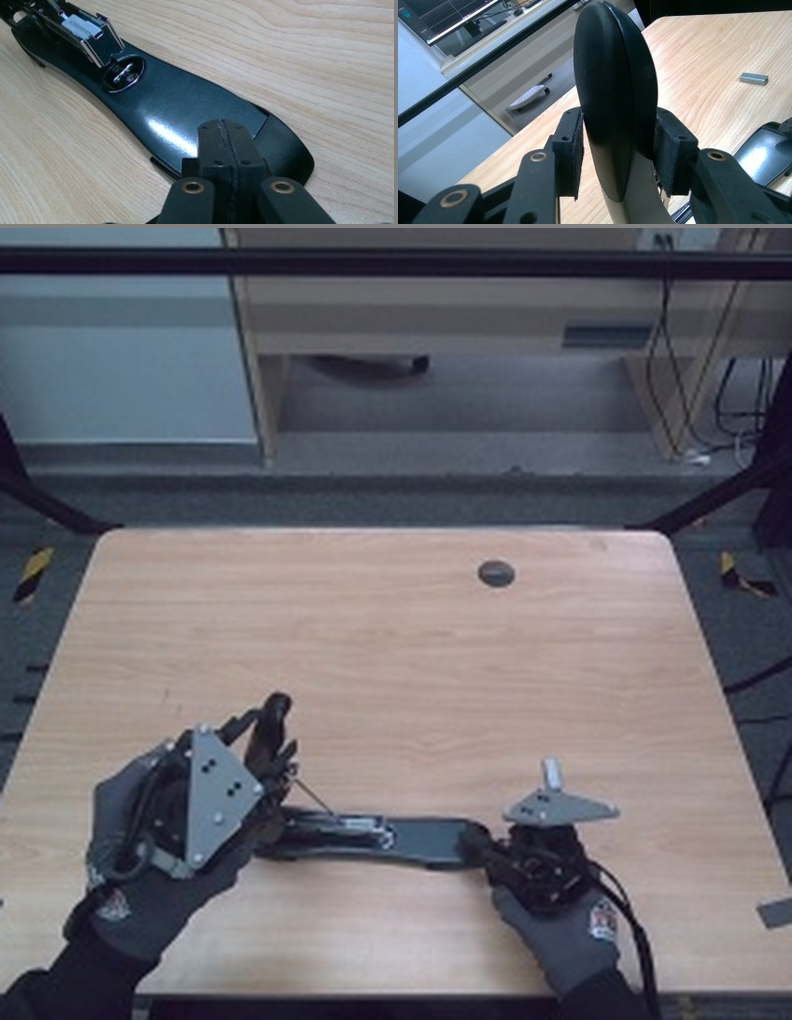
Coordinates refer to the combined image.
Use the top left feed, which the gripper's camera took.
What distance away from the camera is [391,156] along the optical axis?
0.375 ft

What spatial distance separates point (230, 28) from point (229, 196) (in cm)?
13.6

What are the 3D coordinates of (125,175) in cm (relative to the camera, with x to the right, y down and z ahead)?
(-3.6, 3.2, 13.8)

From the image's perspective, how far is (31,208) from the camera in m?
0.140

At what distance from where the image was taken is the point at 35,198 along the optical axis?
0.143m

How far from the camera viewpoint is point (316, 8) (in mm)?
176

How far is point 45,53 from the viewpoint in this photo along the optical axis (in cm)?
18.6

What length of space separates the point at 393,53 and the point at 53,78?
21.2 centimetres

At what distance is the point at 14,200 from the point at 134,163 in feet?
0.228

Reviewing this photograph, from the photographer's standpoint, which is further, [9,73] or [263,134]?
[9,73]

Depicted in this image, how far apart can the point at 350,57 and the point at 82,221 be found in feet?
0.529

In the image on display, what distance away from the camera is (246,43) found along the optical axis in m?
0.173

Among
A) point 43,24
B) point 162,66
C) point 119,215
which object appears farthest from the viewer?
point 43,24

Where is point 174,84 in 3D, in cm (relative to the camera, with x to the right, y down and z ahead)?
(-1.2, -1.5, 14.8)

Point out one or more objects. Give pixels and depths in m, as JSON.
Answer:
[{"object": "metal staple channel", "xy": [66, 22], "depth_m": 0.158}]

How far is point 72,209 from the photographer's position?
13.4 cm

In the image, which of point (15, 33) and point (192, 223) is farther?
point (15, 33)

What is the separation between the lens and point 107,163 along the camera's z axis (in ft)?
0.476
